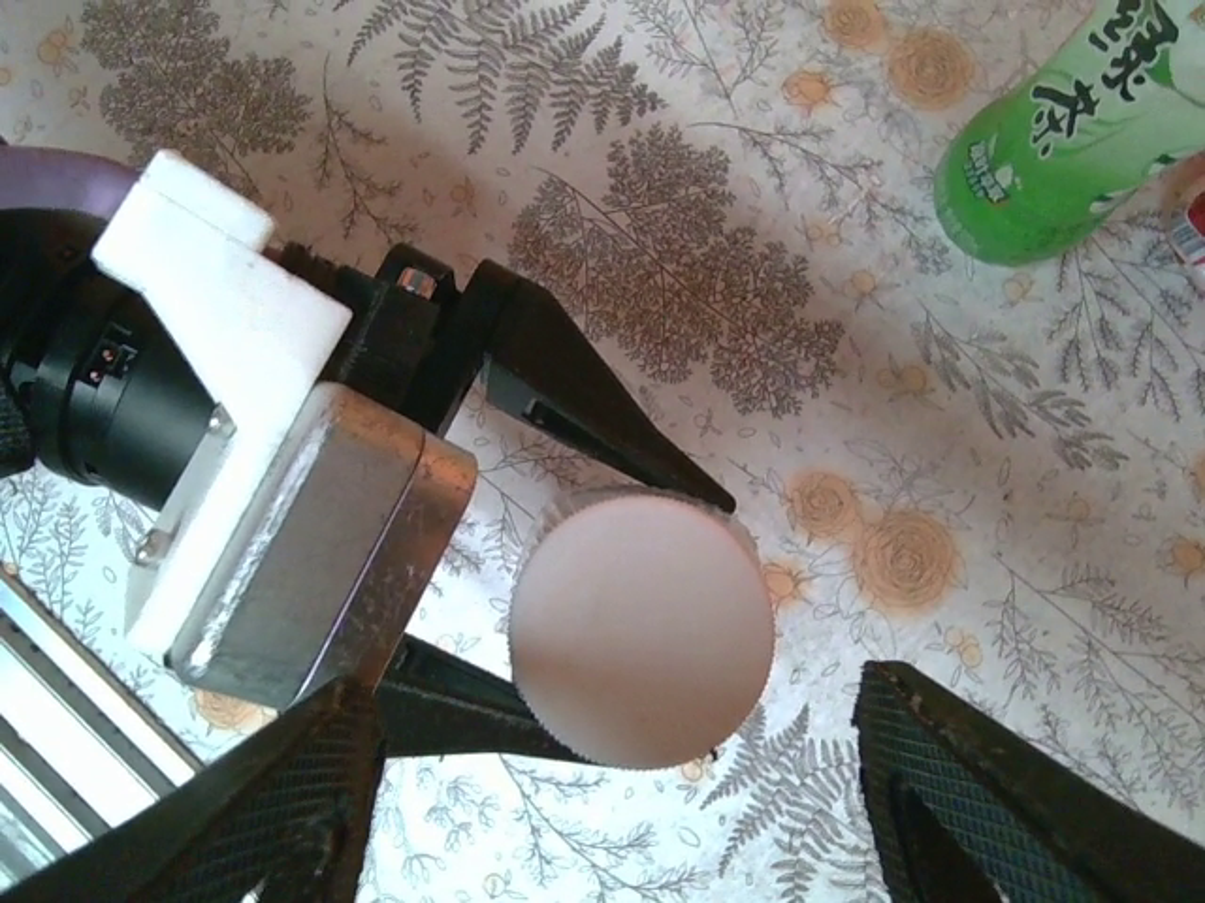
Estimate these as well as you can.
[request] Seen from in front of a backlit sign showing this photo, does the white cap seen at (x=641, y=631) appear to the right or left of the green bottle seen at (x=1083, y=132)?
[reply] Left
[request] If a depth map placed the white cap seen at (x=641, y=631) at the distance where the green bottle seen at (x=1083, y=132) really is, would the mapped distance for the white cap seen at (x=641, y=631) be too low or too high?
[reply] Too high
[request] Moving straight from the camera at a steady speed, which of the white cap seen at (x=641, y=631) or the green bottle seen at (x=1083, y=132) would be reached sooner?
[reply] The white cap
[request] Suppose the white cap seen at (x=641, y=631) leans over sideways onto the green bottle seen at (x=1083, y=132). Which side of the white cap seen at (x=641, y=631) should be propped, right or left, camera's view?
[reply] Right
[request] If you cropped rows off the top of the photo one at a time, which of the white cap seen at (x=641, y=631) or the green bottle seen at (x=1083, y=132) would disappear first?
[reply] The green bottle
